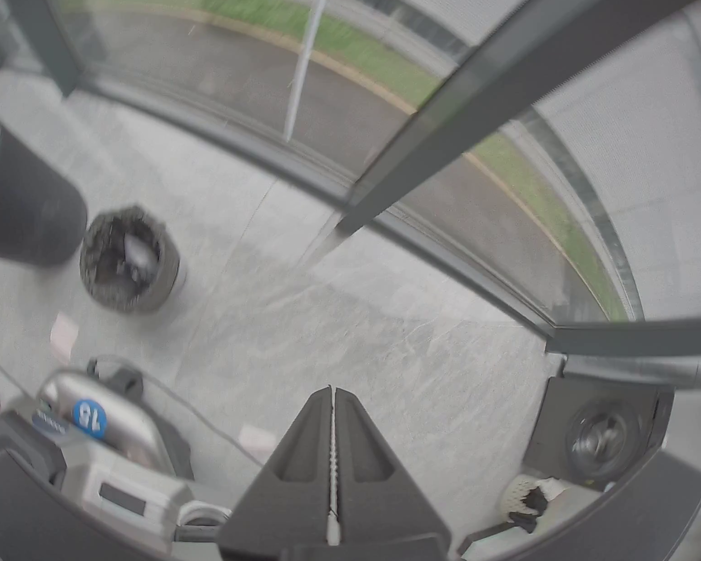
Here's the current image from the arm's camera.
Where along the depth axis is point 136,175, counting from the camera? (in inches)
22.7 in.

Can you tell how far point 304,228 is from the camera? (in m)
0.782 m.

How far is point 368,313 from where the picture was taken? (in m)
0.841 m.

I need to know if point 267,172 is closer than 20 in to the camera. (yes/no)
No.

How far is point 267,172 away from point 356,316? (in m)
0.596 m.

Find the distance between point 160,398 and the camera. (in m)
0.564 m.

